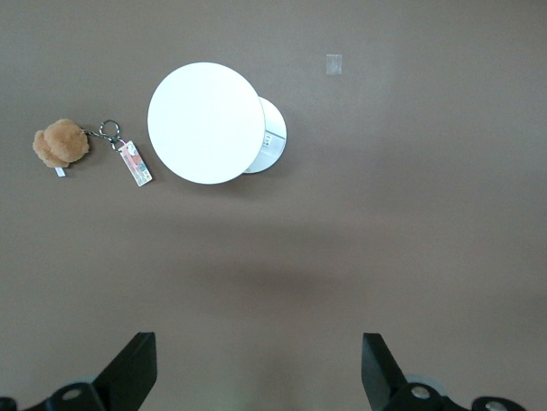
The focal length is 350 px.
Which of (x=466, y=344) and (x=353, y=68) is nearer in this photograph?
(x=353, y=68)

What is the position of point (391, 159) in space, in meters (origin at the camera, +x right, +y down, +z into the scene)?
(0.195, -0.075, 0.572)

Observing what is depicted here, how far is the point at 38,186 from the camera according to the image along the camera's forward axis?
58.3cm

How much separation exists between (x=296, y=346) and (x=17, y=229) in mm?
521

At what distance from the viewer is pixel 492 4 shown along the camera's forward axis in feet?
1.728

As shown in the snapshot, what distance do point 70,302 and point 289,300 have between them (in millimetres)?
386

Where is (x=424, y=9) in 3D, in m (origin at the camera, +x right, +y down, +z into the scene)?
(0.231, -0.300, 0.529)

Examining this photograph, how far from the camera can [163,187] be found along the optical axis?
1.912 feet

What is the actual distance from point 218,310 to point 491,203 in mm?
508

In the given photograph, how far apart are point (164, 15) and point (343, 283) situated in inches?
20.44

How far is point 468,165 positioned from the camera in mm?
572

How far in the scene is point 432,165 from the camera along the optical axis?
0.573m

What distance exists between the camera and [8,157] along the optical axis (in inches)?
22.63

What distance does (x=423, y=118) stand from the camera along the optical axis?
1.834 feet

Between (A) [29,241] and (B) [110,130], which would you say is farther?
(A) [29,241]

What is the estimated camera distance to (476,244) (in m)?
0.597

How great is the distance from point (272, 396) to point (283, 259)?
0.897 feet

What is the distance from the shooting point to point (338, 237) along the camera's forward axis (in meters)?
0.596

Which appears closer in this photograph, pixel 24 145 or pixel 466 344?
pixel 24 145

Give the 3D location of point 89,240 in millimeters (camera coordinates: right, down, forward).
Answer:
(-312, 59, 600)

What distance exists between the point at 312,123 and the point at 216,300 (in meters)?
0.344
